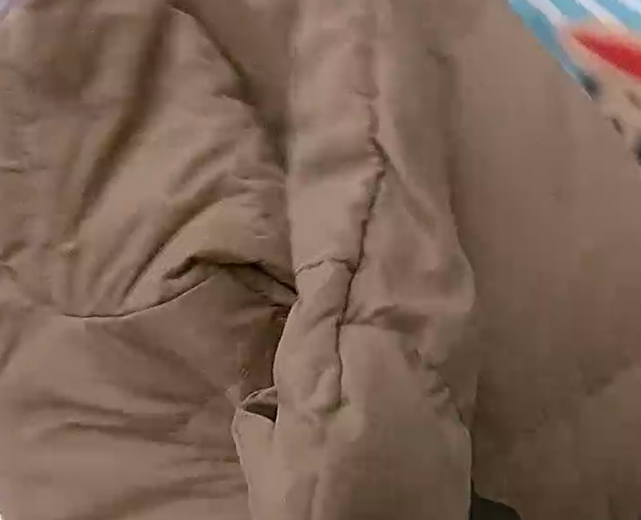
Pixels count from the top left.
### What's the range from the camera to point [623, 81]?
Roughly 17.4 centimeters.

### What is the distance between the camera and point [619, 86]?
About 17.5 centimeters from the camera.

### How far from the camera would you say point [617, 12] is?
17.9 centimeters.

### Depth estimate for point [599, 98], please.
18.0 centimeters, roughly.

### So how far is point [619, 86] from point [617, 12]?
I get 3.6 centimeters.

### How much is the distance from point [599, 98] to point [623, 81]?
About 1.2 centimeters apart.

